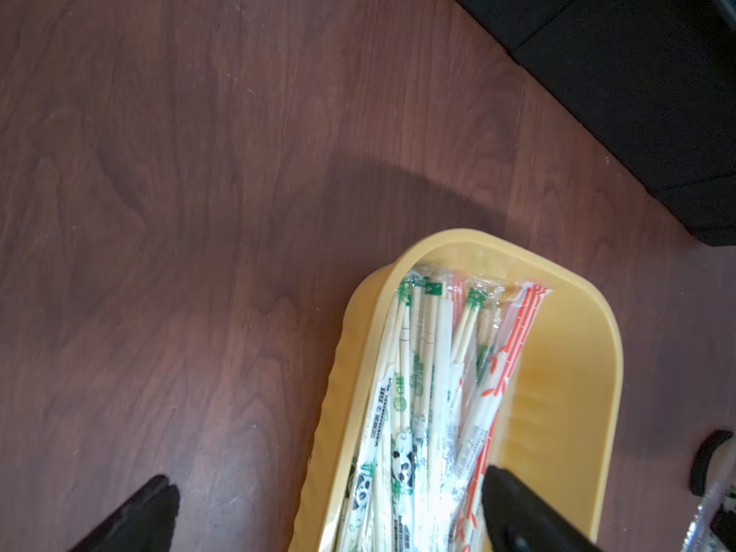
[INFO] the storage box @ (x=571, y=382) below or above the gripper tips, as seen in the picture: above
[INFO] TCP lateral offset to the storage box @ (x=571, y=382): 15.1 centimeters to the right
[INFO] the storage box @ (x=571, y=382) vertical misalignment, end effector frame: 5.3 centimeters down
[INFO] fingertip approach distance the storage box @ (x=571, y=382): 9.8 centimeters
